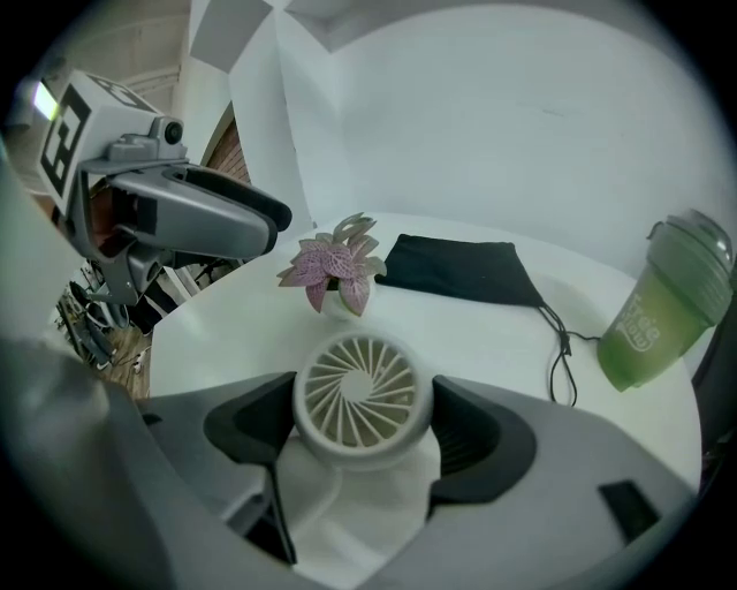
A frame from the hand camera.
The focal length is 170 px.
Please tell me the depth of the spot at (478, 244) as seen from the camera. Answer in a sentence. The distance between the lens and the spot at (478, 244) is 0.257 m.
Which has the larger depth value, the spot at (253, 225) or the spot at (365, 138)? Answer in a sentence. When the spot at (253, 225) and the spot at (365, 138) are compared by camera distance, the farther is the spot at (365, 138).
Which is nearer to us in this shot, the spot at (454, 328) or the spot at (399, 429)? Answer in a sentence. Weighing the spot at (454, 328) against the spot at (399, 429) for camera distance, the nearer is the spot at (399, 429).
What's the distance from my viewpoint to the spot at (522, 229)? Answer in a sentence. From the viewpoint of this photo, the spot at (522, 229) is 0.346 m away.
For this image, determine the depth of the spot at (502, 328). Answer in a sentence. The z-distance from the camera to the spot at (502, 328) is 0.143 m.
